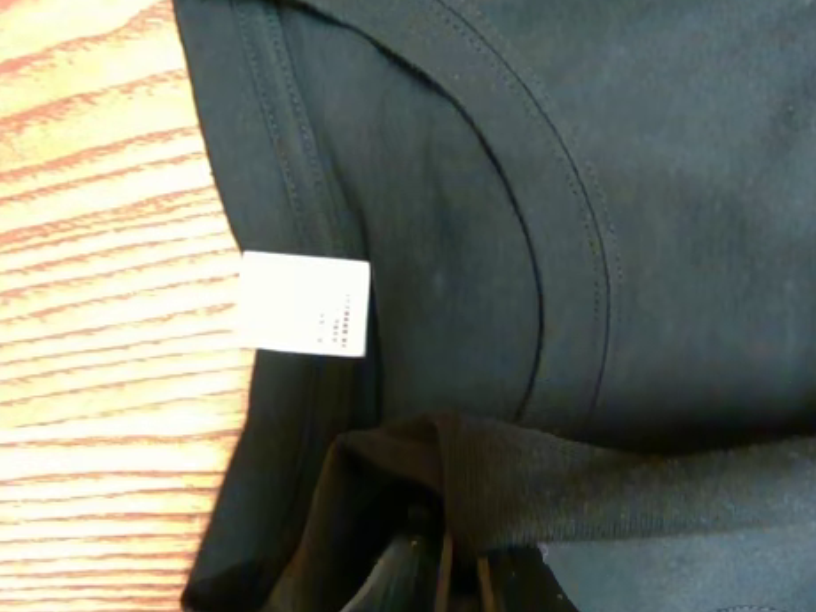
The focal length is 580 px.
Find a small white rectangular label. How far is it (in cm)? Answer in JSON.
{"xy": [307, 304], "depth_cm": 15.8}
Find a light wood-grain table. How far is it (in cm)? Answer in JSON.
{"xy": [41, 282], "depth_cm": 15.6}
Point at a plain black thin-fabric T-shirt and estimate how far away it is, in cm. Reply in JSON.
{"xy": [749, 194], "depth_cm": 17.0}
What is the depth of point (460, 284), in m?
0.166
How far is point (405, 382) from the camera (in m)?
0.165
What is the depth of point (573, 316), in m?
0.169
